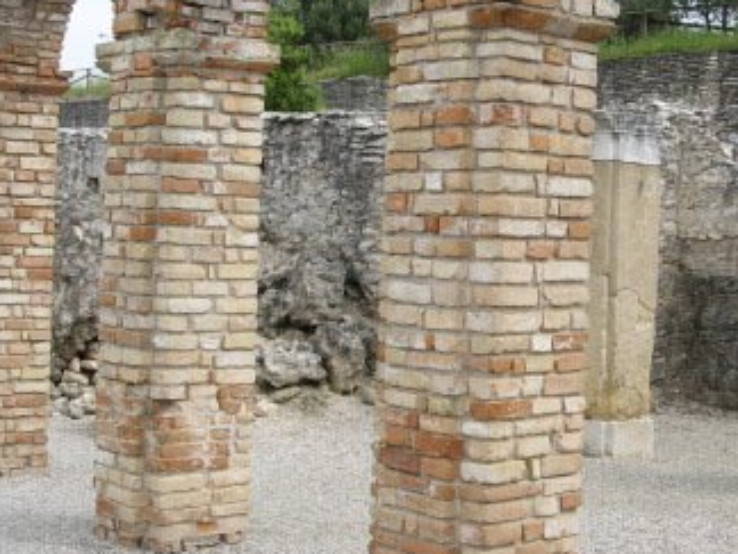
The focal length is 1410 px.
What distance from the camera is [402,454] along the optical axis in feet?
21.5

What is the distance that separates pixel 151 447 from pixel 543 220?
10.8ft

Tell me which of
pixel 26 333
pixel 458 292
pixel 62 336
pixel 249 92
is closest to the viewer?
pixel 458 292

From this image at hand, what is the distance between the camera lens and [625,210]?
12.7m

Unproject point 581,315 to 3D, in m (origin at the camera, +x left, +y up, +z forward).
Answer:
(-1.00, -0.18, 6.60)

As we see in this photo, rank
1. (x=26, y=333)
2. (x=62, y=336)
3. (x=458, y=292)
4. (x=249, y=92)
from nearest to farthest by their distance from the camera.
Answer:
(x=458, y=292), (x=249, y=92), (x=26, y=333), (x=62, y=336)

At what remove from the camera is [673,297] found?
15586 millimetres

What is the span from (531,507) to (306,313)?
27.1ft

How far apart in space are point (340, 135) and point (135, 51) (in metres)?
6.28

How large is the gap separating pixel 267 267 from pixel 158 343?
19.8 feet

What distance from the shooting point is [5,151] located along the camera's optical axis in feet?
35.3

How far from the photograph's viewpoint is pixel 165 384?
852 centimetres

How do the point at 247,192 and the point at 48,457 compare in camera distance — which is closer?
the point at 247,192

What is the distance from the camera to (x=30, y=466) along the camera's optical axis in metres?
11.1

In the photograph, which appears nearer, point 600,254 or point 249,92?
point 249,92

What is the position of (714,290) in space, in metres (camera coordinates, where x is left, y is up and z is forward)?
(-3.79, -0.15, 15.41)

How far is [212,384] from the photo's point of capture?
8.71 meters

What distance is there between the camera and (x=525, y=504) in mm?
6383

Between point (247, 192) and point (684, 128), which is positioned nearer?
point (247, 192)

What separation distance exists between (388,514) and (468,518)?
503 millimetres

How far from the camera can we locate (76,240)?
1466 cm

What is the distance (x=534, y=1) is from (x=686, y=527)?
4822 mm

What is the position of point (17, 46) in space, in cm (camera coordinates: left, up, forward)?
(263, 172, 1066)
